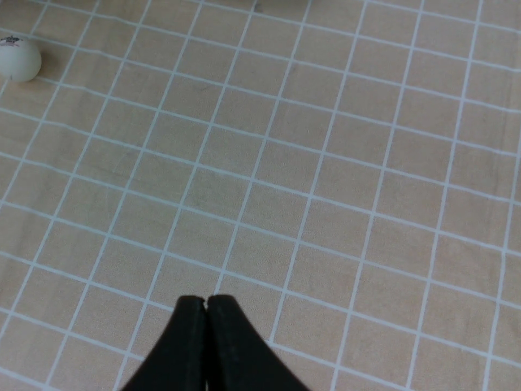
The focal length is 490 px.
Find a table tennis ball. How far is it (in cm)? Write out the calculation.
Location: (16, 52)
Edges: (11, 80), (22, 38)
Size in pixels = √((22 − 11)² + (80 − 38)²) = 43 px
Actual size ≈ 3.6 cm
Distance = focal length × actual size / size in pixels = 490 × 3.6 / 43 = 41.0 cm
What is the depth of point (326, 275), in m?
0.370
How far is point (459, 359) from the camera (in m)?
0.344
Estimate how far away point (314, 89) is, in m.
0.422
